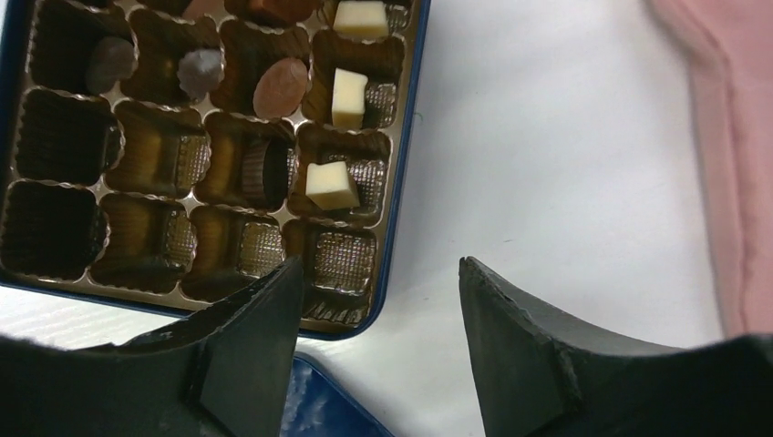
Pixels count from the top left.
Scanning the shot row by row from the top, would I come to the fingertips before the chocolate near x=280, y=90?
No.

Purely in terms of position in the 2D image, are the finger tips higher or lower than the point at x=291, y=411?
Higher.

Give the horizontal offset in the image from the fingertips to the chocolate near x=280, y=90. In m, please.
0.052 m to the left.

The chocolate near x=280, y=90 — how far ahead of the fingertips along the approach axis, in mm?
98 mm.

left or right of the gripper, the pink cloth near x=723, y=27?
Right.

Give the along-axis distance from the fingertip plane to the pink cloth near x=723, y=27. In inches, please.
4.5 in.

